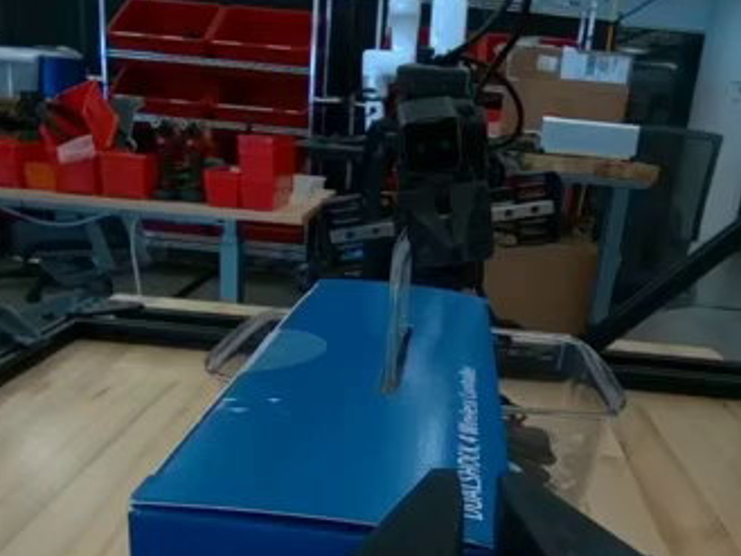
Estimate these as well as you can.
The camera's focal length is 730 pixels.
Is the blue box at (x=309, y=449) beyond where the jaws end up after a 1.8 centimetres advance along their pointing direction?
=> Yes.
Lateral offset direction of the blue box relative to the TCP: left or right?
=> left
